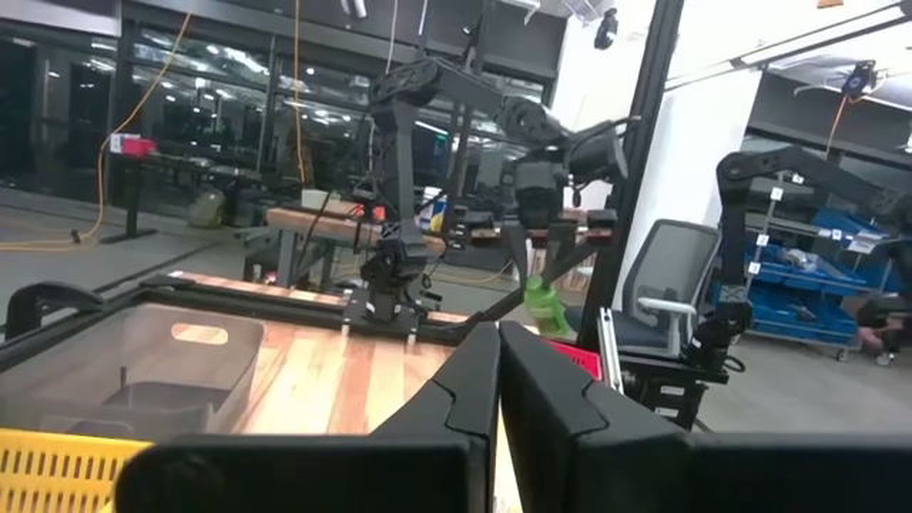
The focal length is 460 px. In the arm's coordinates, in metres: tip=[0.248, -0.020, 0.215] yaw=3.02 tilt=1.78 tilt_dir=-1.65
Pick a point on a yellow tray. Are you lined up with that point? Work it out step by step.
Yellow tray: pixel (59, 468)
Going straight down, the gripper lands: below the picture
Gap right in the picture ≈ -0.244 m
Gap up in the picture ≈ 0.178 m
Picture right, in the arm's axes = (cos(yaw), sin(yaw)) = (cos(3.02), sin(3.02)) = (-0.993, 0.121)
Picture up, in the arm's axes = (-sin(yaw), cos(yaw)) = (-0.121, -0.993)
Move = gap right * picture right + gap up * picture up = -0.244 * (-0.993, 0.121) + 0.178 * (-0.121, -0.993) = (0.221, -0.206) m
Target = tip + move = (0.248, -0.020) + (0.221, -0.206) = (0.469, -0.226) m
Length of the move = sqrt(0.221^2 + (-0.206)^2) = 0.302 m
Lined up (within 0.02 m)? 0.302 >= 0.02, so no
